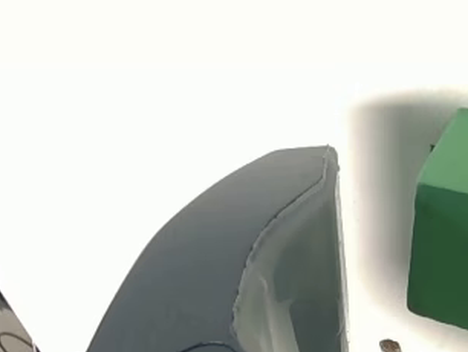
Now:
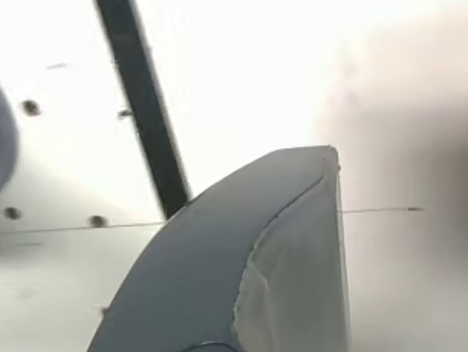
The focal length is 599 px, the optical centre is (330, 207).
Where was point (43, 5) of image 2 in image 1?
out of view
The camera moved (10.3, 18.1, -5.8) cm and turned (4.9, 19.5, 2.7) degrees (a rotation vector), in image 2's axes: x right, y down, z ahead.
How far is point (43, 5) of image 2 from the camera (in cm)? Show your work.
Same point in image 1: out of view, so can't triangulate
Depth by eye ≈ 27.8 cm
